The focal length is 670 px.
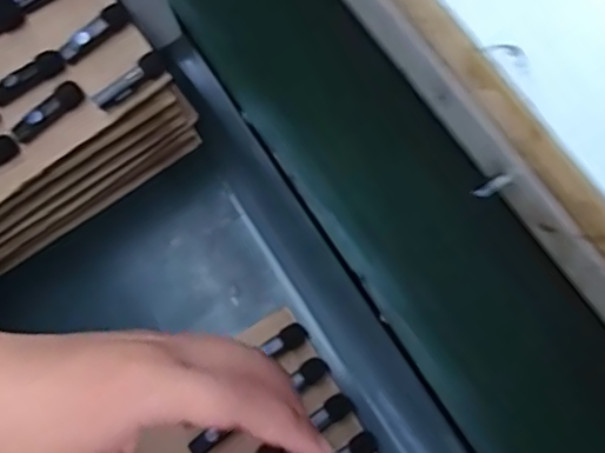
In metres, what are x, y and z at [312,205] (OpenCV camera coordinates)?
(0.010, -0.021, 0.652)

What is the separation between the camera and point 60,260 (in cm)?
66.7

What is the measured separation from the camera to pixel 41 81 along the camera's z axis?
567 mm

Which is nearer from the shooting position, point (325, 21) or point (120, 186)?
point (325, 21)

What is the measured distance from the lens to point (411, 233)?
608mm

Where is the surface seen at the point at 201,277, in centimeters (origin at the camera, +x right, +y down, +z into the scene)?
(-9.2, 4.6, 62.3)

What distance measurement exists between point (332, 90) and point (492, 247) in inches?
7.81

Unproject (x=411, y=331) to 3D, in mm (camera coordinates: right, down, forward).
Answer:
(99, 95, 607)

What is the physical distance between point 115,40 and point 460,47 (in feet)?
1.49

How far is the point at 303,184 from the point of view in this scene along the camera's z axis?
652 millimetres

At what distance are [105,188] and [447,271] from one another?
0.32 metres

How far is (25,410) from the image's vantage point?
27.0cm

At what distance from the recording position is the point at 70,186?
23.41 inches

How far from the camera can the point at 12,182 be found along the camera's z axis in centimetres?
55.3

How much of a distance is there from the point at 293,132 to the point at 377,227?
12.0 cm

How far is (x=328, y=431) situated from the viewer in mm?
567

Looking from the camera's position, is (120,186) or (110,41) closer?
(110,41)

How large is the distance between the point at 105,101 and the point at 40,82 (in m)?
0.07

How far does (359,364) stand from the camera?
0.61 m

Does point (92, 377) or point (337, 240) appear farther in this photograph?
point (337, 240)

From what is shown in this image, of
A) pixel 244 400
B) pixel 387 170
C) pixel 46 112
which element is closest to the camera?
pixel 244 400

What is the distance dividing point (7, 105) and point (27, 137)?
39 mm

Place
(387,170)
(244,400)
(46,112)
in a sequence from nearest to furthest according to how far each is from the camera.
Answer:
(244,400) < (46,112) < (387,170)
